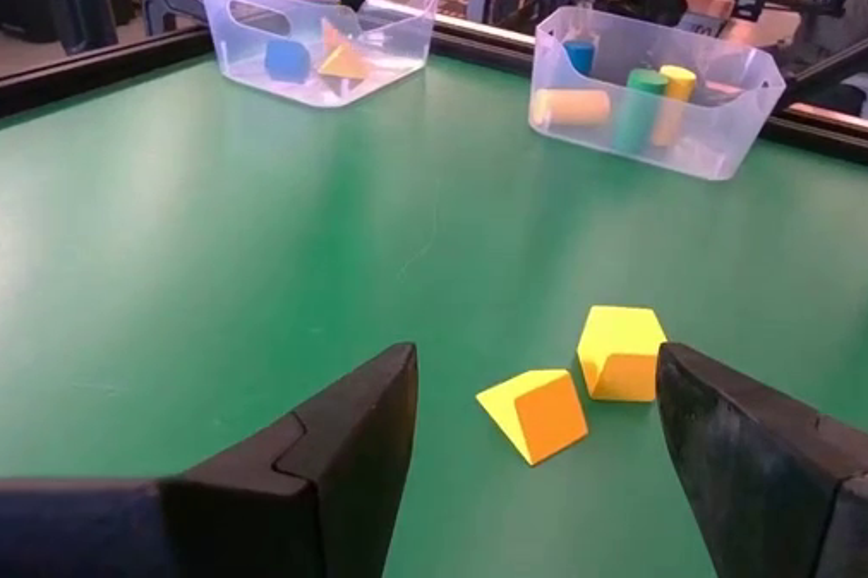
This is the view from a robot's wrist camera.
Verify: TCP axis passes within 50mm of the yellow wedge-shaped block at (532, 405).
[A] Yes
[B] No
[B]

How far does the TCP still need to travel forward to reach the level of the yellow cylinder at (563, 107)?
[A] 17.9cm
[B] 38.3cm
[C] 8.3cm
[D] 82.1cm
[B]

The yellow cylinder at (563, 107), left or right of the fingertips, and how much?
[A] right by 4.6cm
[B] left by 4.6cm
[A]

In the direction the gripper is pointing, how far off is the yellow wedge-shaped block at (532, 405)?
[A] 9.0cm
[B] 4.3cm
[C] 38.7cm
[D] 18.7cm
[A]

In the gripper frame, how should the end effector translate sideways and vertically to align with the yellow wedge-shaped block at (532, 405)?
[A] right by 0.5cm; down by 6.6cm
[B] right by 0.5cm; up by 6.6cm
[A]

